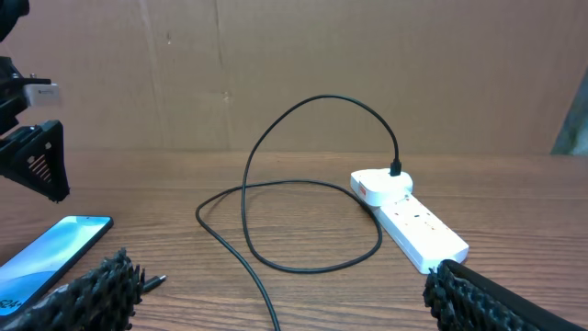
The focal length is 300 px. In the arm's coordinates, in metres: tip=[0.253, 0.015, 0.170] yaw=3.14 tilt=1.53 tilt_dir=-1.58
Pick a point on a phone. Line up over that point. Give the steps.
Phone: pixel (33, 270)
Where the gripper would land: below the image
Error right in the image ≈ -0.292 m
Error up in the image ≈ 0.173 m
Image right, in the arm's axes = (cos(yaw), sin(yaw)) = (cos(3.14), sin(3.14)) = (-1.000, 0.002)
Image up, in the arm's axes = (-sin(yaw), cos(yaw)) = (-0.002, -1.000)
Move = error right * image right + error up * image up = -0.292 * (-1.000, 0.002) + 0.173 * (-0.002, -1.000) = (0.292, -0.174) m
Target = tip + move = (0.253, 0.015) + (0.292, -0.174) = (0.545, -0.159) m
Length of the move = sqrt(0.292^2 + (-0.174)^2) = 0.340 m
Lined up to begin with (within 0.02 m)? 0.340 >= 0.02, so no
